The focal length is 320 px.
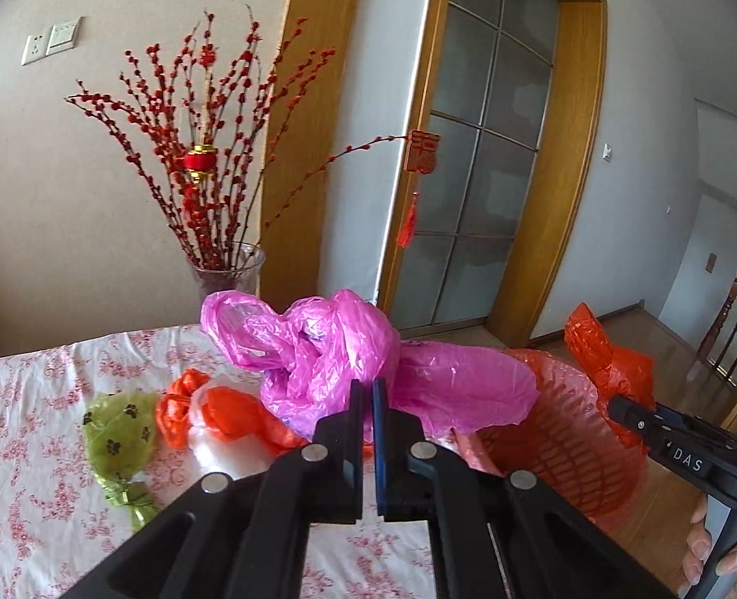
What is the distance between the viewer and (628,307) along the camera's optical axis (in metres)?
2.587

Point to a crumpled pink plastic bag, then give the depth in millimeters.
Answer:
[328, 356], 129 millimeters

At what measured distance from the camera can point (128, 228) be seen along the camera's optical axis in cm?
59.5

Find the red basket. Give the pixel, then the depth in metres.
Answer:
[569, 440], 0.406 metres

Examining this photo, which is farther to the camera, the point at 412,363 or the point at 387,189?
the point at 387,189

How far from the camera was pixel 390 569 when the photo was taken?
0.172m

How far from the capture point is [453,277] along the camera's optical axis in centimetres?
158.1

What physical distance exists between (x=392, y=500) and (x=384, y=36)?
903mm

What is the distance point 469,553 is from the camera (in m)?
0.043

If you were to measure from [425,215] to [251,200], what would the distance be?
0.823 m

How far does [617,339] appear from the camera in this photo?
80.80 inches

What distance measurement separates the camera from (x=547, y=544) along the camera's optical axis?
4.3 centimetres

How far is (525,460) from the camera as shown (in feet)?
1.526

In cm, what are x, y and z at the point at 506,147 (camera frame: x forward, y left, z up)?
(131.1, -65.6, 72.7)

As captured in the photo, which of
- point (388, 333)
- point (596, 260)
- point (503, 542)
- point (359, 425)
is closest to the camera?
point (503, 542)

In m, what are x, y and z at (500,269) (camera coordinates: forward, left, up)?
(1.703, -0.742, 0.175)

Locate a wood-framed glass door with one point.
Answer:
(480, 178)

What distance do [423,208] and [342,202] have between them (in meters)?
0.586

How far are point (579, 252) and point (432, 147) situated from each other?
153.2 centimetres

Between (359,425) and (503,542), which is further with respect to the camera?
(359,425)
